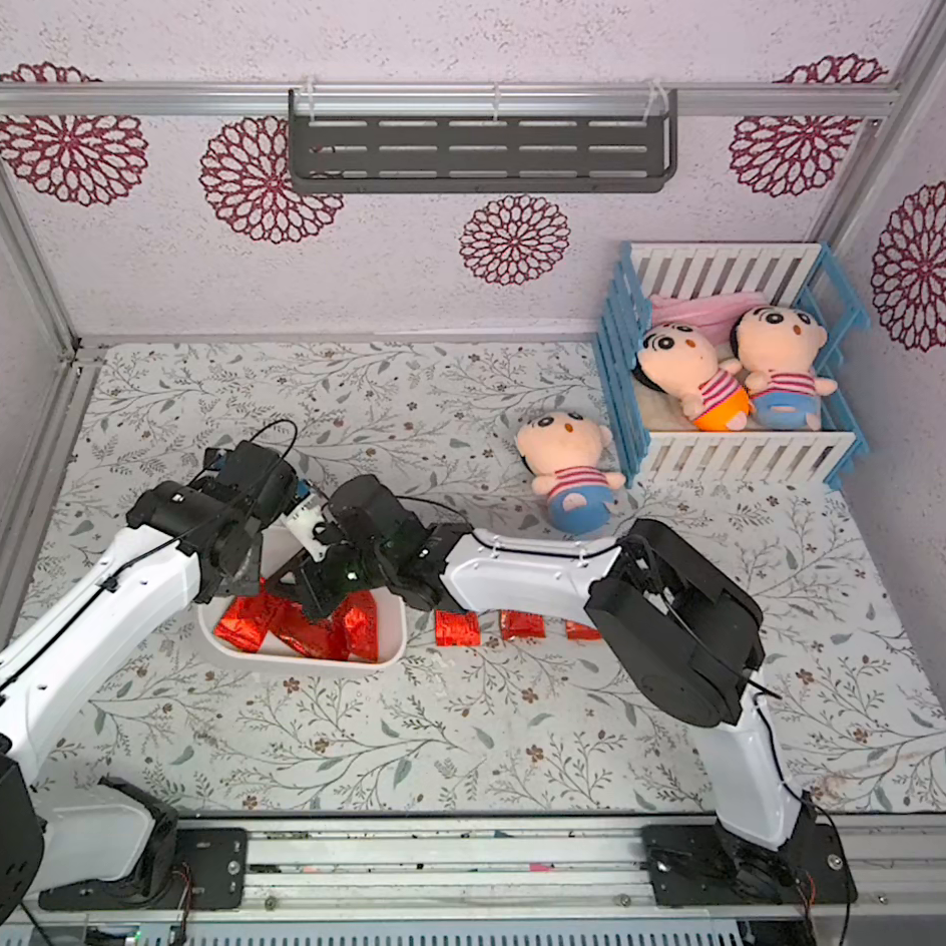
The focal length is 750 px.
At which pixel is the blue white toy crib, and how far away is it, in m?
(719, 364), 1.046 m
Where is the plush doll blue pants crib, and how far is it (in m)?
(782, 346), 1.017 m
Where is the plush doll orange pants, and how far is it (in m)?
(680, 359), 1.035 m
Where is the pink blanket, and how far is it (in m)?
(719, 316), 1.122 m
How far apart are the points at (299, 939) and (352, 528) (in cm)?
39.9
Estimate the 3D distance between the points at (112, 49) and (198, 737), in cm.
82.7
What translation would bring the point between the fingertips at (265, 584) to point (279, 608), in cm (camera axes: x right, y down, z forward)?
1.9, 2.4, -1.4
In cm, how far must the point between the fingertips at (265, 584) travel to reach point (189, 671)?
14.2
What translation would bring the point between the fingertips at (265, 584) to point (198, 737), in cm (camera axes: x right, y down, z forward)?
-7.0, 16.6, -3.1
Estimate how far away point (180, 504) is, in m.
0.581
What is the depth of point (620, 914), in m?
0.733
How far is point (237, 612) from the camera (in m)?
0.847
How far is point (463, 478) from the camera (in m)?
1.068
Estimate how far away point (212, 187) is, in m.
1.070
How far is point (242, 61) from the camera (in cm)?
93.4
